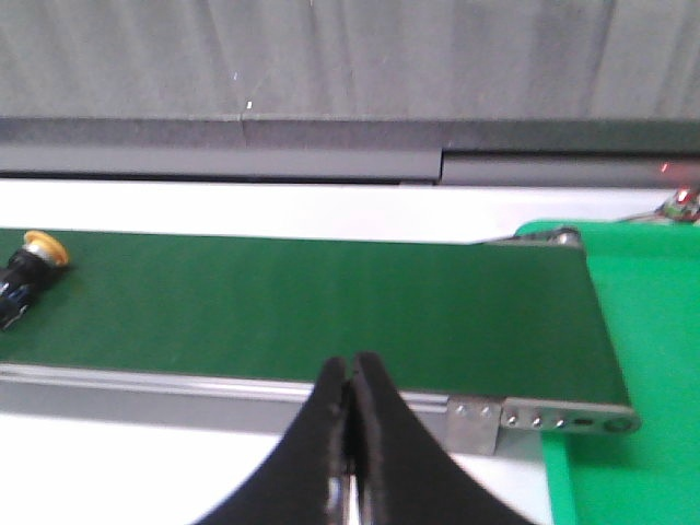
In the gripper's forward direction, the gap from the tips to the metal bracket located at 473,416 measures 18.6 cm.
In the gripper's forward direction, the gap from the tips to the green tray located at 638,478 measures 17.8 cm.
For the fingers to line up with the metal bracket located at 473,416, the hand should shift 7.8 cm to the right.
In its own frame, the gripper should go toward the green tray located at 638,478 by 18.8 cm to the right and 19.3 cm down.
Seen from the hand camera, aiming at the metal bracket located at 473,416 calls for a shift down.
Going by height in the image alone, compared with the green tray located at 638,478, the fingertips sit higher.
